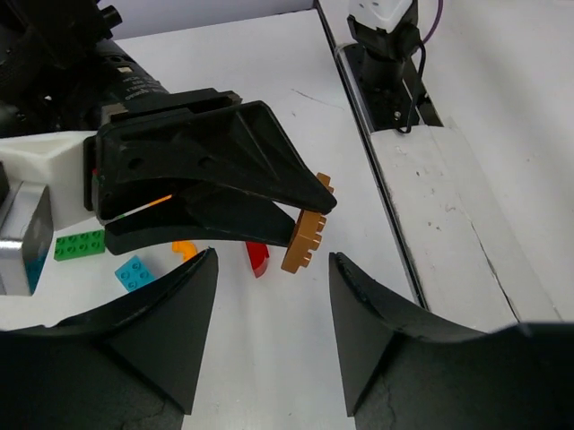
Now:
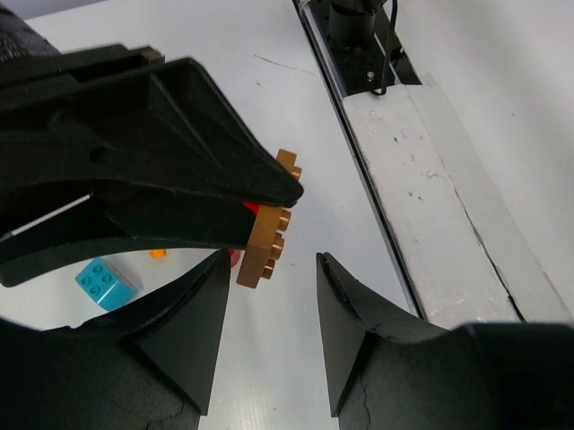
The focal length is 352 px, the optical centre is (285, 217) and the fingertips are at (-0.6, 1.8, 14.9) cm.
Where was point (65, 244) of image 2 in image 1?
[158, 226]
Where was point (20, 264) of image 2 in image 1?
[128, 238]
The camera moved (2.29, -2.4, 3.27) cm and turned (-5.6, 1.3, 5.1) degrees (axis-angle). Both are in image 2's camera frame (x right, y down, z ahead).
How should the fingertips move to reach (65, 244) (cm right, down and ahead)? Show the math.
Match in image 1: (158, 226)
Lens distortion: small
Without the rotation = (158, 226) rotated by (5.6, -1.3, -5.1) degrees = (149, 203)
Parallax in x = 149 - 65 = 84 px
Pixels from centre = 149 - 285 = -136 px
Depth = (focal length * move right - pixels from centre * move ahead) / parallax = (352 * 2.29 - (-136) * 3.27) / 84 = (806.08 - (-444.72)) / 84 = 1250.8 / 84 = 14.9 cm
Right of the camera ~ -9.5 cm
Down from the camera ~ 1.2 cm
From the fingertips = (right, down, depth) - fingertips = (-9.5, 1.2, 14.9) - (-0.6, 1.8, 14.9) = (-8.9, -0.6, 0.0) cm
Between the fingers? no
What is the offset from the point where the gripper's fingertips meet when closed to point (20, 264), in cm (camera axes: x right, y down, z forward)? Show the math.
Match in image 1: (128, 238)
Lens distortion: small
Without the rotation = (128, 238) rotated by (5.6, -1.3, -5.1) degrees = (120, 218)
Parallax in x = 120 - 20 = 100 px
Pixels from centre = 120 - 285 = -165 px
Depth = (focal length * move right - pixels from centre * move ahead) / parallax = (352 * 2.29 - (-165) * 3.27) / 100 = (806.08 - (-539.55)) / 100 = 1345.63 / 100 = 13.5 cm
Right of the camera ~ -10.3 cm
Down from the camera ~ 1.9 cm
From the fingertips = (right, down, depth) - fingertips = (-10.3, 1.9, 13.5) - (-0.6, 1.8, 14.9) = (-9.7, 0.1, -1.4) cm
Between the fingers? no
